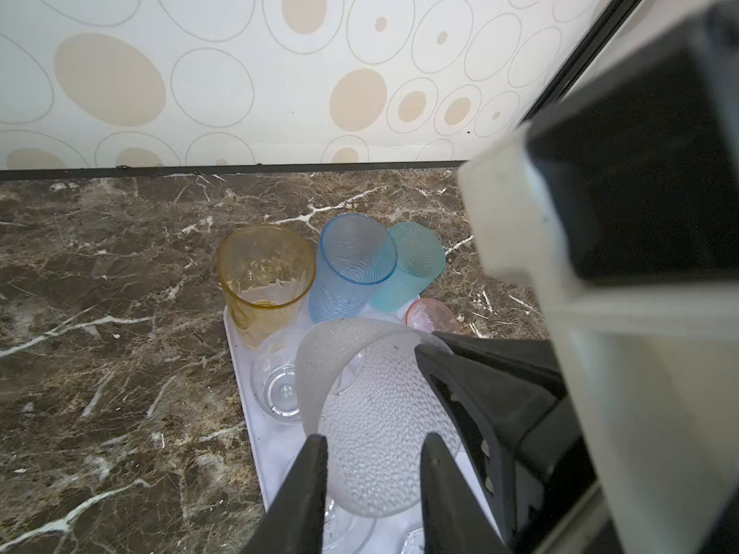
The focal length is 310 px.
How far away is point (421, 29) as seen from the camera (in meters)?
0.469

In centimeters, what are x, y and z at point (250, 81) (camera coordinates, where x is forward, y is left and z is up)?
(44.1, 16.8, 25.9)

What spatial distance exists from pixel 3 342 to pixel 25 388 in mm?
51

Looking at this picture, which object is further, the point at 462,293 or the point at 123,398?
the point at 462,293

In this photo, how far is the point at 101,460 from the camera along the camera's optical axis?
28.8 centimetres

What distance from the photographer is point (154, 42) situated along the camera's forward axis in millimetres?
366

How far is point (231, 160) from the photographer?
0.524 metres

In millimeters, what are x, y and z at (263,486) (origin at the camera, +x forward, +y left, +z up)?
(305, 104, -192)

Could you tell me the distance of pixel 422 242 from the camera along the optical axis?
39.2cm

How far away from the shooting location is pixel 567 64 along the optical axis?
2.026 ft

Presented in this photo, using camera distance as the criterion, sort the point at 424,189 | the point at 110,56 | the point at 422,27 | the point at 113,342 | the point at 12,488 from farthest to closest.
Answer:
the point at 424,189, the point at 422,27, the point at 110,56, the point at 113,342, the point at 12,488

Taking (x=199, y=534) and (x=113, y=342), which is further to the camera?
(x=113, y=342)

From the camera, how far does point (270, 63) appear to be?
1.417ft

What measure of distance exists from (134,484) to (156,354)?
114 millimetres

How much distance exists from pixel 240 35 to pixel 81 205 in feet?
0.929

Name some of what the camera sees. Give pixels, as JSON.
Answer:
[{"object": "frosted glass", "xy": [378, 383]}]

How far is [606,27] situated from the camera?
557mm

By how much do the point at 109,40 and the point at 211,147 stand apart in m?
0.161
